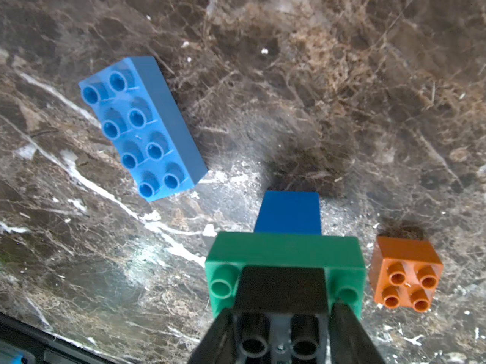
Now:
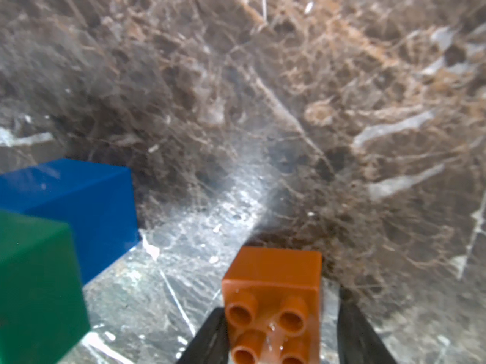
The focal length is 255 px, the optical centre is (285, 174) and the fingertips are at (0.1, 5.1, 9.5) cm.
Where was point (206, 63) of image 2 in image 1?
[387, 127]
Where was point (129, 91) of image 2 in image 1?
[327, 145]
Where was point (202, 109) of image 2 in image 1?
[379, 154]
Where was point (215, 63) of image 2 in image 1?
[394, 127]
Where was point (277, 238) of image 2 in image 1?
[417, 228]
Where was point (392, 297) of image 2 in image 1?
out of view
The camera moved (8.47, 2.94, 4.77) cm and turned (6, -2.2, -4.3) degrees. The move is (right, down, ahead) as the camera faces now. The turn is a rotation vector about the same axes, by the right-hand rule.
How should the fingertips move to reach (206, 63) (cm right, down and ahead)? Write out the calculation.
Match in image 1: (387, 127)
Lens distortion: small
With the camera's turn undone = (387, 127) rotated by (-6, 2.2, 4.3) degrees = (399, 162)
Parallax in x = 399 - 206 = 193 px
Pixels from centre = 399 - 285 = 114 px
Depth = (focal length × move right - pixels from centre × move ahead) / parallax = (255 × 8.47 - 114 × 4.77) / 193 = (2159.85 - 543.78) / 193 = 1616.07 / 193 = 8.4 cm
Right of the camera ≈ -2.6 cm
Down from the camera ≈ -3.4 cm
Offset = (right, down, depth) - fingertips = (-2.6, -3.4, 8.4) - (0.1, 5.1, 9.5) = (-2.7, -8.5, -1.1) cm
Would closing now pinch that exact spot? no
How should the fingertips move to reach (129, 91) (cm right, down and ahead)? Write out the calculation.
Match in image 1: (327, 145)
Lens distortion: small
With the camera's turn undone = (327, 145) rotated by (-6, 2.2, 4.3) degrees = (338, 175)
Parallax in x = 338 - 129 = 209 px
Pixels from centre = 338 - 285 = 53 px
Depth = (focal length × move right - pixels from centre × move ahead) / parallax = (255 × 8.47 - 53 × 4.77) / 209 = (2159.85 - 252.81) / 209 = 1907.04 / 209 = 9.1 cm
Right of the camera ≈ -5.6 cm
Down from the camera ≈ -2.8 cm
Offset = (right, down, depth) - fingertips = (-5.6, -2.8, 9.1) - (0.1, 5.1, 9.5) = (-5.7, -7.9, -0.4) cm
Would closing now pinch that exact spot? no
